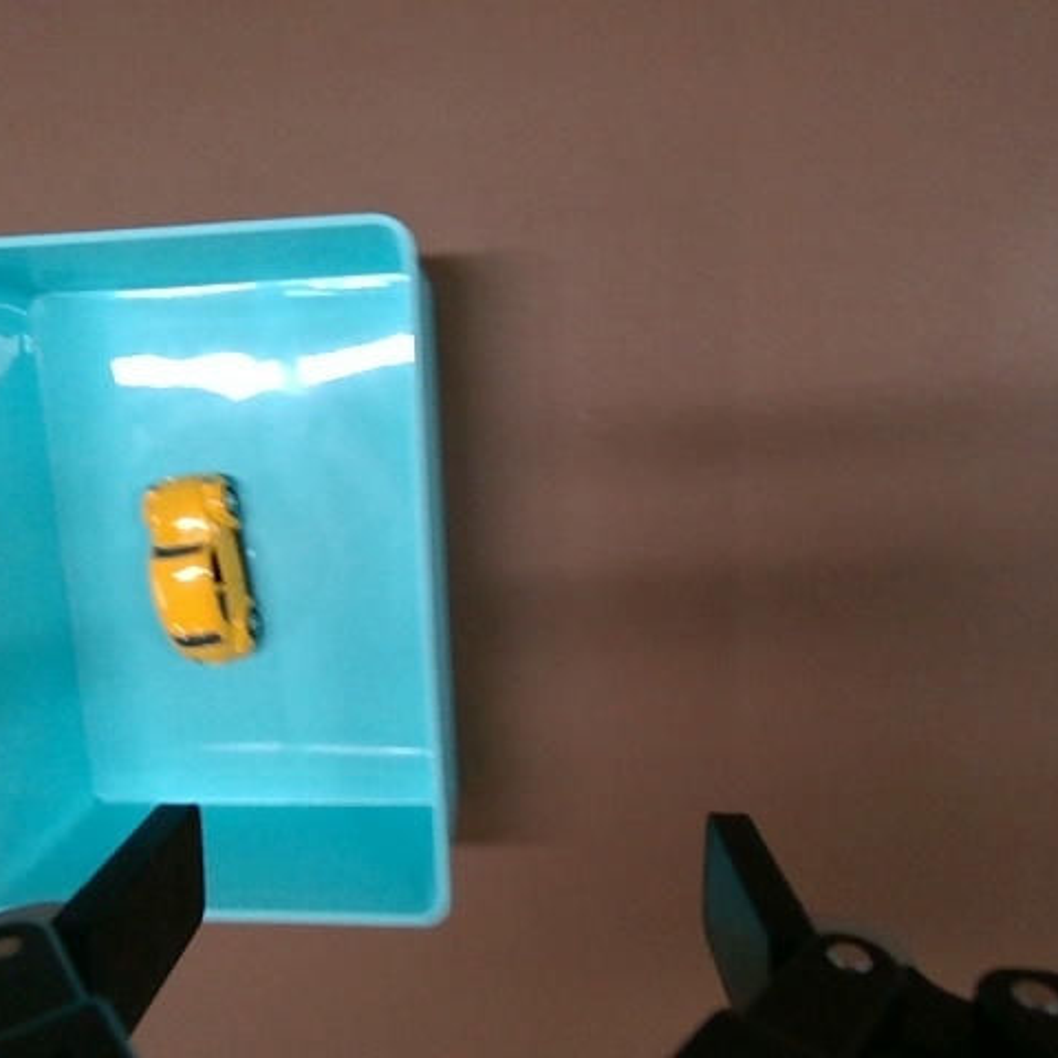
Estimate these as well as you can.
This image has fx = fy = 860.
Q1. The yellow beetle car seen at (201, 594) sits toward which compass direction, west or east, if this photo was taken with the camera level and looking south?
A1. East.

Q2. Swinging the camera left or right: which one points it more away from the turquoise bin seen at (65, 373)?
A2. Right.

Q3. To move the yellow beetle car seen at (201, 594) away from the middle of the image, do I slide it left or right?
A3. Left.

